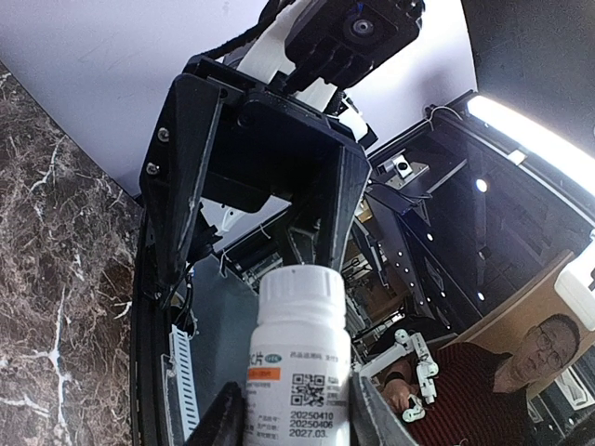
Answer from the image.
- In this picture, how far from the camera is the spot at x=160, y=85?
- around 0.57 m
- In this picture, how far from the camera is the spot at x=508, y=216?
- around 3.30 m
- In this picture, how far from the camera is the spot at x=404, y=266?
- around 5.65 m
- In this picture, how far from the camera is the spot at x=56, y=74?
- around 0.47 m
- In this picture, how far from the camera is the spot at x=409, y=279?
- around 5.56 m
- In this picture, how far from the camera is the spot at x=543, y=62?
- around 1.99 m
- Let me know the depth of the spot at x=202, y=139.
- around 0.11 m
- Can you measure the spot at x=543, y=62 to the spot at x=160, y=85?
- around 3.17 m
